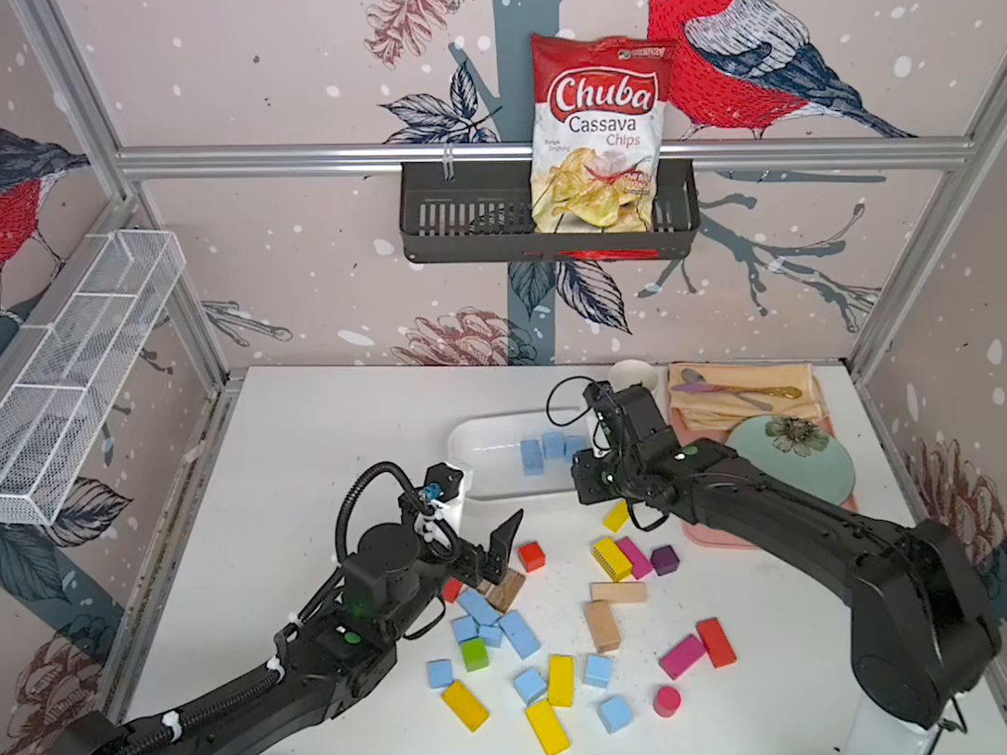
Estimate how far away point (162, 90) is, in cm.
88.5
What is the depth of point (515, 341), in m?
1.232
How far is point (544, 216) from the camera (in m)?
0.902
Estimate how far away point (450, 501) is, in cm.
67.7
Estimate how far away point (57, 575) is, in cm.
84.8
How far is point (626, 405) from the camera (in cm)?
70.5
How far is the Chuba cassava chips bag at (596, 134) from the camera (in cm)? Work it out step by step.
Edges: (532, 132), (661, 136)
Real size ≈ 16.6 cm
Size in the image = √((661 − 532)² + (136 − 132)²) = 129 px
Focal length ≈ 670 px
Distance from the camera = focal length × real size ÷ size in the image = 670 × 16.6 ÷ 129 = 86.2 cm
